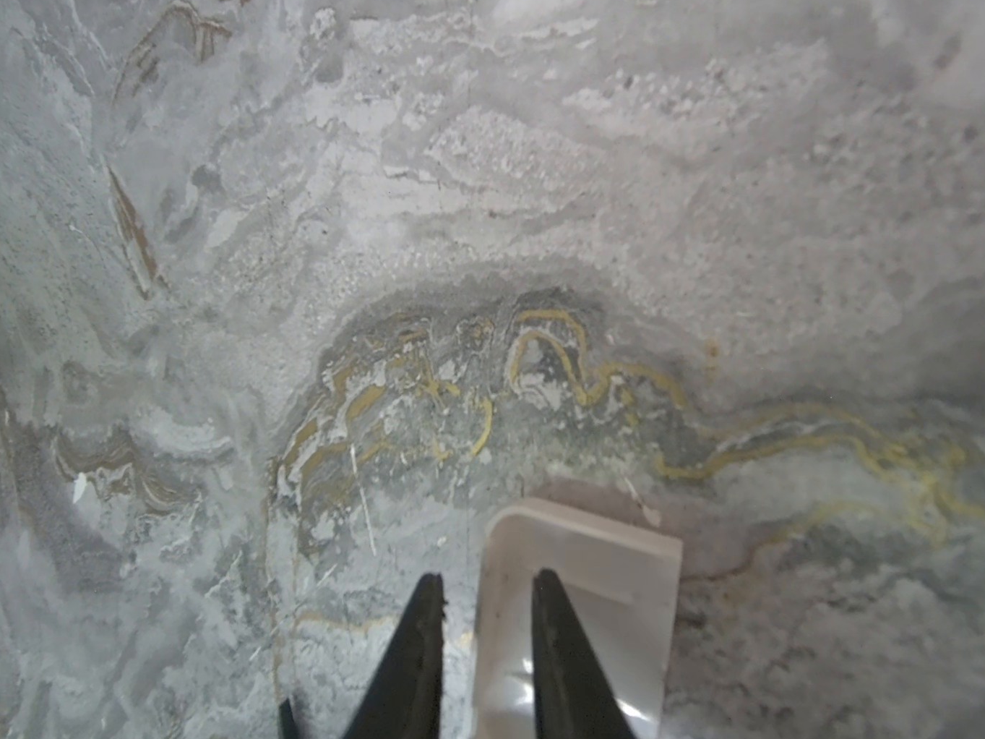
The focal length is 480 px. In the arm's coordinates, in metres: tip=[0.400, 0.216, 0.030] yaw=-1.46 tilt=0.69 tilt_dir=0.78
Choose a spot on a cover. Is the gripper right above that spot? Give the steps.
Cover: at (606, 557)
Where the gripper would land: (507, 569)
Gap right in the image ≈ 0.022 m
Gap up in the image ≈ 0.007 m
Image right, in the arm's axes = (cos(yaw), sin(yaw)) = (cos(-1.46), sin(-1.46)) = (0.111, -0.994)
Image up, in the arm's axes = (-sin(yaw), cos(yaw)) = (0.994, 0.111)
Move = gap right × image right + gap up × image up = 0.022 × (0.111, -0.994) + 0.007 × (0.994, 0.111) = (0.009, -0.021) m
New position = tip + move = (0.400, 0.216) + (0.009, -0.021) = (0.409, 0.195) m
Distance to move = √(0.009² + (-0.021)²) = 0.023 m
Lined up (within 0.02 m)? 0.023 ≥ 0.02, so no
